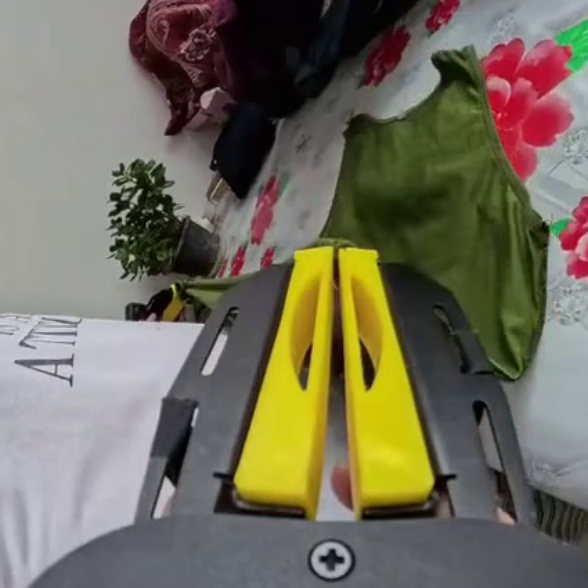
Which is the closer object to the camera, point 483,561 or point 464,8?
point 483,561

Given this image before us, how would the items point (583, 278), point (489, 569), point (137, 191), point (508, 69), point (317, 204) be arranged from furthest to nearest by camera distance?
point (137, 191), point (317, 204), point (508, 69), point (583, 278), point (489, 569)

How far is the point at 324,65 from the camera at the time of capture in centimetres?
101.9

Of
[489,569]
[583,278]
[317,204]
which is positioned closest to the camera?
[489,569]

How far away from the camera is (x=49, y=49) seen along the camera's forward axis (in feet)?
5.82

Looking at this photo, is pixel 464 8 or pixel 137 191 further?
pixel 137 191

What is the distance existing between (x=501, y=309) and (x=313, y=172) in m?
0.77

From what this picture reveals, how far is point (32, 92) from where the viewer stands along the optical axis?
1.79 metres

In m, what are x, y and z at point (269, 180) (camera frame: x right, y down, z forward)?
(-0.095, -0.417, 1.397)

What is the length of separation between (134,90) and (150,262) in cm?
114.2

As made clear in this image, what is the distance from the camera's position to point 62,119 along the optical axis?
1.88 meters

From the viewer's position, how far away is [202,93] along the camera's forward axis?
189.8cm

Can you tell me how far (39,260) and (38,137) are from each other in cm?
70.0

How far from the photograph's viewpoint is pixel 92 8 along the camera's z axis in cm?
181.8

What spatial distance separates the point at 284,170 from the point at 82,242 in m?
1.38

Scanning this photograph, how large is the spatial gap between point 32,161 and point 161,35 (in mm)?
1003

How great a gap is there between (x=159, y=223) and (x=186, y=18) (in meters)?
1.04

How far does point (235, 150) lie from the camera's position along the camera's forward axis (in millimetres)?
1592

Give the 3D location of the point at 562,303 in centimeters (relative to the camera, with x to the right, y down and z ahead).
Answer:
(27.8, 1.5, 34.6)

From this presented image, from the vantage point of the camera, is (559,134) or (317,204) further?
(317,204)

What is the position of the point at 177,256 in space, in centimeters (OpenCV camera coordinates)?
(-51.5, -15.9, 167.3)

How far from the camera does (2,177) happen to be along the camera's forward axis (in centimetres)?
179.2

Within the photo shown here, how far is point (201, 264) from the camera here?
1.75 meters
